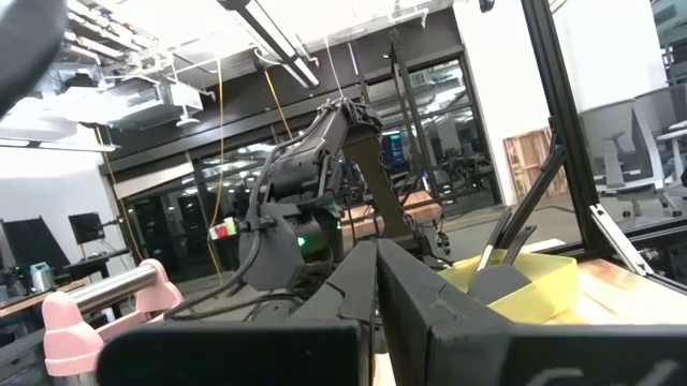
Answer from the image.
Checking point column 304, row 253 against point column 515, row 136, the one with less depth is point column 304, row 253.
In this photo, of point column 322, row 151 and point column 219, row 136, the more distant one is point column 219, row 136.
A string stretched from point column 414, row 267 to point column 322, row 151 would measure 34 cm.
